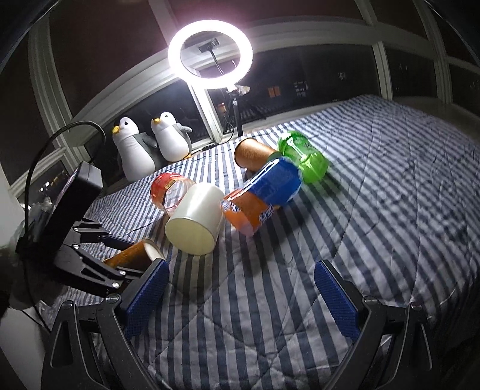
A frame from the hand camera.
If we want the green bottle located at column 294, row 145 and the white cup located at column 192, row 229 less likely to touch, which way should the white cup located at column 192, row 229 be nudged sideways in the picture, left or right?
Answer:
left
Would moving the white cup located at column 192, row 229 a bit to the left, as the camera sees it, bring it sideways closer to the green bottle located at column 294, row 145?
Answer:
no
